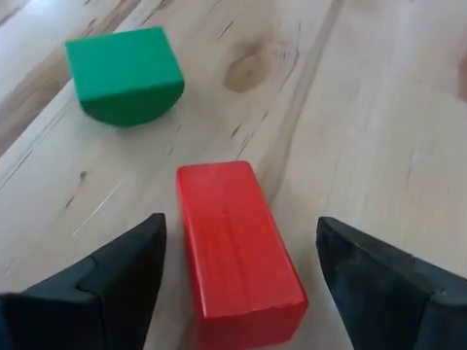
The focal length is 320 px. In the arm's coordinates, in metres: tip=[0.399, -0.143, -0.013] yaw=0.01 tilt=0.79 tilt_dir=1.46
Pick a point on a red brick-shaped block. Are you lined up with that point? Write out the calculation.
Red brick-shaped block: at (237, 247)
Spot straight below the gripper: (245, 232)
Error right in the image ≈ -0.006 m
Error up in the image ≈ -0.010 m
Image right, in the arm's axes = (cos(yaw), sin(yaw)) = (cos(0.01), sin(0.01)) = (1.000, 0.010)
Image up, in the arm's axes = (-sin(yaw), cos(yaw)) = (-0.010, 1.000)
Move = error right · image right + error up · image up = -0.006 · (1.000, 0.010) + (-0.010) · (-0.010, 1.000) = (-0.006, -0.010) m
Goal = tip + move = (0.399, -0.143) + (-0.006, -0.010) = (0.393, -0.153) m
Length of the move = √((-0.006)² + (-0.010)²) = 0.012 m
Lined up (within 0.02 m)? 0.012 < 0.02, so yes
